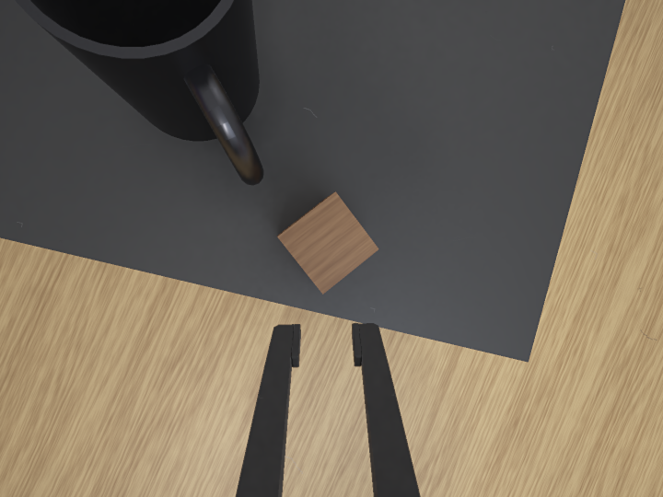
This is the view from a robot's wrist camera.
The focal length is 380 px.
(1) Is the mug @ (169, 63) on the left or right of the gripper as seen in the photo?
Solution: left
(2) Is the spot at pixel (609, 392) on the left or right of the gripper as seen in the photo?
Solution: right
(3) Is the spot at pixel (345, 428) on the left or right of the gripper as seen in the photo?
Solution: right
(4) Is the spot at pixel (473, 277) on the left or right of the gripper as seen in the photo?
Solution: right
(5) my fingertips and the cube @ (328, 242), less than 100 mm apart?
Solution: yes
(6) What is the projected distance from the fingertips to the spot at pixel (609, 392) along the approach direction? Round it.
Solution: roughly 2 in
